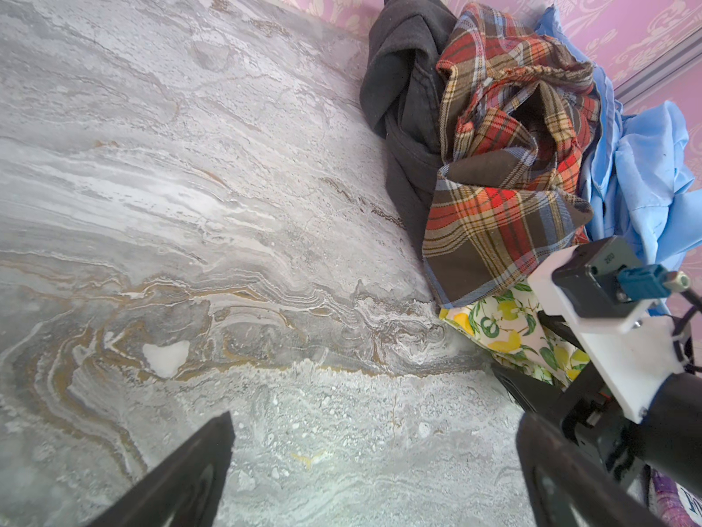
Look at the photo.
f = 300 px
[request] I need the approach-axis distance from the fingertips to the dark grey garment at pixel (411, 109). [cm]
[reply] Approx. 20.8 centimeters.
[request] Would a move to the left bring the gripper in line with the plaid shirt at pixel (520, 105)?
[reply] No.
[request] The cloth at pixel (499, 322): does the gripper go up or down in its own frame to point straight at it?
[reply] In the gripper's frame, the vertical direction toward the cloth at pixel (499, 322) is down.
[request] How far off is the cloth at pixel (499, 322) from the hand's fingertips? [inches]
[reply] Approximately 8.2 inches.
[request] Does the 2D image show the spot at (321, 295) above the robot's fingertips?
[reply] Yes.
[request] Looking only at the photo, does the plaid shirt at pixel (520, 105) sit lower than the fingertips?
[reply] No.
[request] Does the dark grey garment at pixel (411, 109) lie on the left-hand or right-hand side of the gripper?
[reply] It's right for the dark grey garment at pixel (411, 109).
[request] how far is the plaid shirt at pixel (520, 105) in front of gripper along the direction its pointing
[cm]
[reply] Close to 24.5 centimeters.
